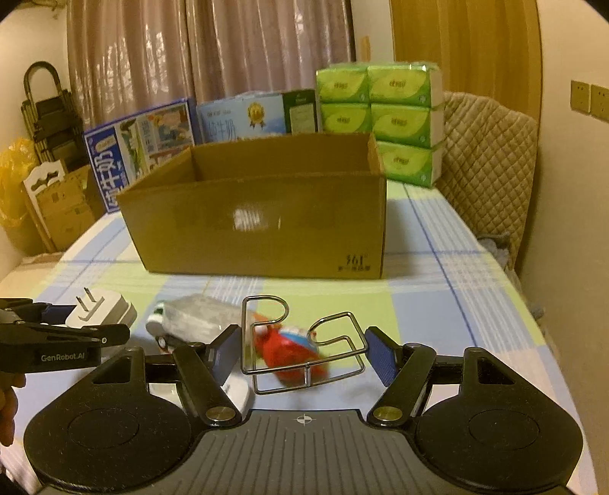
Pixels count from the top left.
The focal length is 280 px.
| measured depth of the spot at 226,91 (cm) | 128.4 |
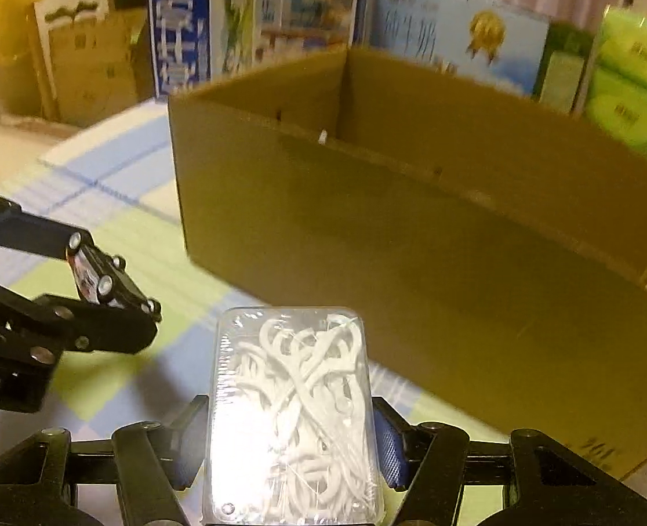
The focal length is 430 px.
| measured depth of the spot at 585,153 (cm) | 29.9 |
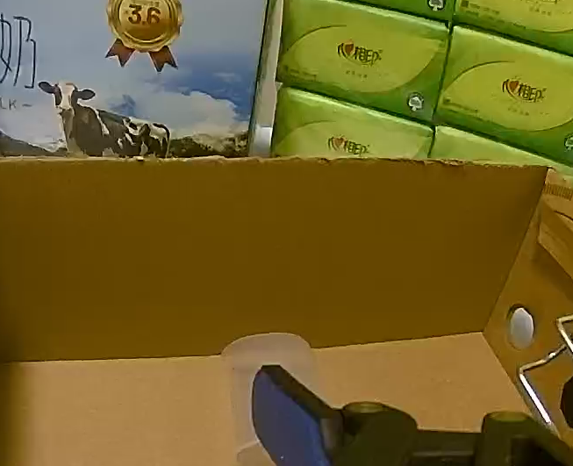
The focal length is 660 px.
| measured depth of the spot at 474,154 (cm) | 50.9 |
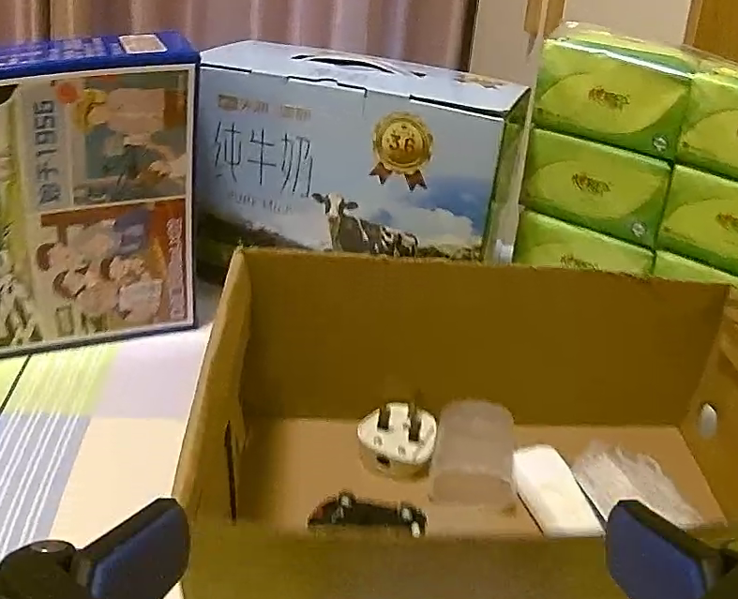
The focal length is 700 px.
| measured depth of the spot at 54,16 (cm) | 120.6 |
